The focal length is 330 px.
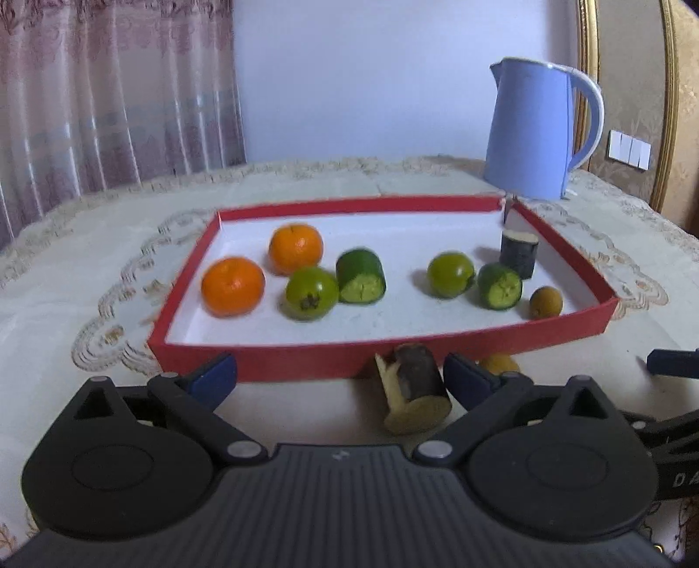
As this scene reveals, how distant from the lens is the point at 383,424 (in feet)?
0.498

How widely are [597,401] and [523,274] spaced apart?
0.683 feet

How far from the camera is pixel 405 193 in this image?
0.433 meters

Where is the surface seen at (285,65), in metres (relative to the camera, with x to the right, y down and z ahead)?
(-0.205, -0.781, 1.008)

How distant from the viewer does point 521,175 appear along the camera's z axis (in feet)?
1.454

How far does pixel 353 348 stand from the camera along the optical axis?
0.158 meters

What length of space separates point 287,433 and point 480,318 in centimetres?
15.3

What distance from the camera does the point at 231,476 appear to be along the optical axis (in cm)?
5.1

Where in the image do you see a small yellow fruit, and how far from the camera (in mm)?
(546, 302), 197 mm

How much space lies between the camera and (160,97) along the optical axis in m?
0.815

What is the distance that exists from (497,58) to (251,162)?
3.360ft

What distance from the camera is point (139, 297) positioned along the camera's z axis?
0.242 meters

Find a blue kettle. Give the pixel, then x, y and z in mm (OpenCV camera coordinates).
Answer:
(537, 131), at (305, -226, 402)

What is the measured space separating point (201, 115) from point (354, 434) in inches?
49.12

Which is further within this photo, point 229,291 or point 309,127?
point 309,127

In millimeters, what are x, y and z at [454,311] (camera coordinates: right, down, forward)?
(82, 25, 225)

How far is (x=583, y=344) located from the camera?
18.7 centimetres

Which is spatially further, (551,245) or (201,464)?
(551,245)

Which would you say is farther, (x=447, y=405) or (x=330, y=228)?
(x=330, y=228)

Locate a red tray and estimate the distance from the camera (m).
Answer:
(393,349), 0.160 m
